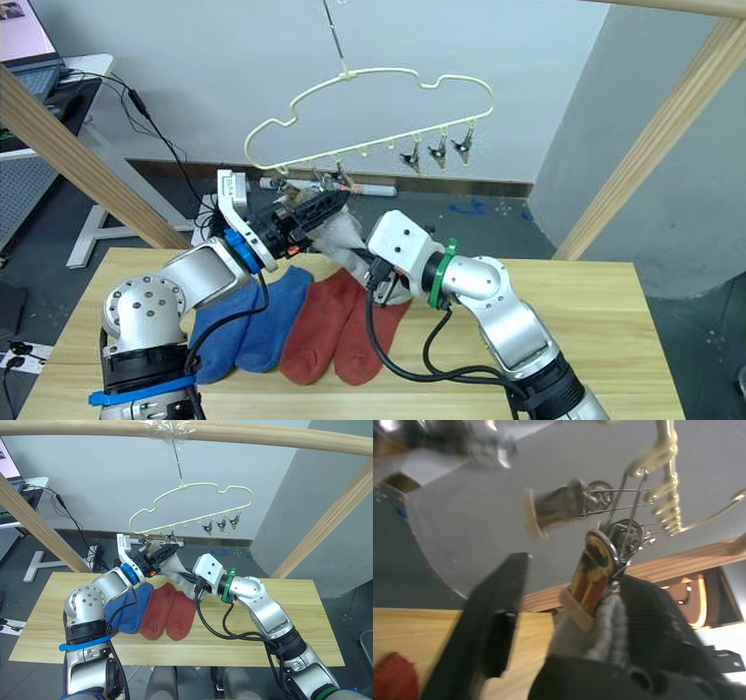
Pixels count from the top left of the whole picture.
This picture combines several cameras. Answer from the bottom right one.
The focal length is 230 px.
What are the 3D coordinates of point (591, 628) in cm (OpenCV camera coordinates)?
(1.3, 2.6, 9.0)

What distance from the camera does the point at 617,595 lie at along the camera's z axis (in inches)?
3.52

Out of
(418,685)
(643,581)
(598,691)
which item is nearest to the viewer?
(598,691)

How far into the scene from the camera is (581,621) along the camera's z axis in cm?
9.6

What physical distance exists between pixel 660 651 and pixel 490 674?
1.88 inches

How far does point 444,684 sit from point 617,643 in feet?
0.178

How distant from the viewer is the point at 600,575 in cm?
9.6

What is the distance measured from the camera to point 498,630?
2.47 inches

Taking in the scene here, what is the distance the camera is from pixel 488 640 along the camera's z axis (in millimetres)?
56

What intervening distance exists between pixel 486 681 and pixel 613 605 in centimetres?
5.2

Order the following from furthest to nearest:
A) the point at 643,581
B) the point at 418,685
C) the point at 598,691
the point at 418,685 > the point at 643,581 > the point at 598,691

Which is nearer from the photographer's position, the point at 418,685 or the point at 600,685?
the point at 600,685

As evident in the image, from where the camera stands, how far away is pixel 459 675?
1.86 inches

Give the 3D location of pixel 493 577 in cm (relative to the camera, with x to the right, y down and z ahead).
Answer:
(-2.2, 0.6, 7.9)

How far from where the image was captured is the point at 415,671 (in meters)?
0.221

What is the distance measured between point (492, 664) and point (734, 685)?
2.24 inches

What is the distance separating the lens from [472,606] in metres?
0.065

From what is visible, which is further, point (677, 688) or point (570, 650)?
point (570, 650)

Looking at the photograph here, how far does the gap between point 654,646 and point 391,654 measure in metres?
0.240

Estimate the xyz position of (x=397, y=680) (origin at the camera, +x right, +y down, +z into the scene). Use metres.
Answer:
(-0.144, 0.106, 0.206)

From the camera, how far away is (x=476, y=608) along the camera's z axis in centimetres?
6.4
